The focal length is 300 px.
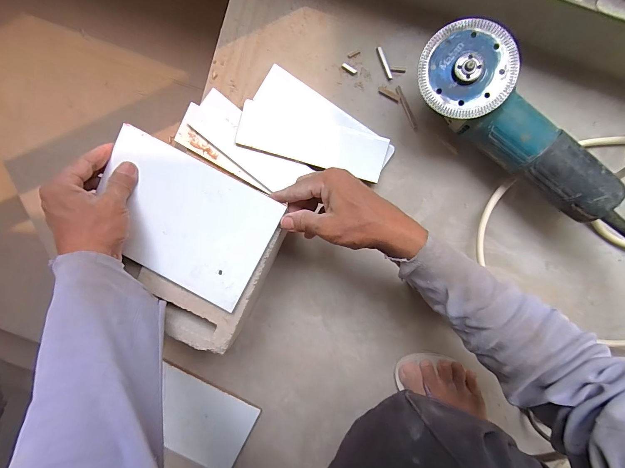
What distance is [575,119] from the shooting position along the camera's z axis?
0.39m

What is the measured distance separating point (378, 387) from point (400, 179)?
1.034ft

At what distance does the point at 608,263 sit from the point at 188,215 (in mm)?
543

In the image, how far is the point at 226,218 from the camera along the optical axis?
1.107 feet

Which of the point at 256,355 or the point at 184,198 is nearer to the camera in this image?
the point at 184,198

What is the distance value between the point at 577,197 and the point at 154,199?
0.47 m

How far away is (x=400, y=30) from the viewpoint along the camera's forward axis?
389 millimetres

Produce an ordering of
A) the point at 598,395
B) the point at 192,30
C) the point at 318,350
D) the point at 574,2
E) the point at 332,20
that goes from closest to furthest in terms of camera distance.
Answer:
the point at 598,395 → the point at 574,2 → the point at 332,20 → the point at 318,350 → the point at 192,30

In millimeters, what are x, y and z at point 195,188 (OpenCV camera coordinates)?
(-128, -50, 334)

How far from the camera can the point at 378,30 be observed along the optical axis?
39.2 cm

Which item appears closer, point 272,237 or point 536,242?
point 272,237

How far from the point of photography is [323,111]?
40.8 centimetres

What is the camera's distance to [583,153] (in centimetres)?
32.5

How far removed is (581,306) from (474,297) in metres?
0.28

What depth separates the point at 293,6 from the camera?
39.4 cm

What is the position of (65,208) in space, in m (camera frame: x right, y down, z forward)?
(-0.227, -0.023, 0.279)

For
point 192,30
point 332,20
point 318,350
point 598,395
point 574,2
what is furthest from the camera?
point 192,30

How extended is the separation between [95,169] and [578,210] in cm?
52.6

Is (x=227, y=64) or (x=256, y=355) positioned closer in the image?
(x=227, y=64)

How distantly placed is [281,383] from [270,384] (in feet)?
0.05

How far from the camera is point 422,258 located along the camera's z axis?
27.2 cm

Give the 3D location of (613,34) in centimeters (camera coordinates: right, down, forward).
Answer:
(32.2, -21.4, 32.5)

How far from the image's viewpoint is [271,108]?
1.339 feet
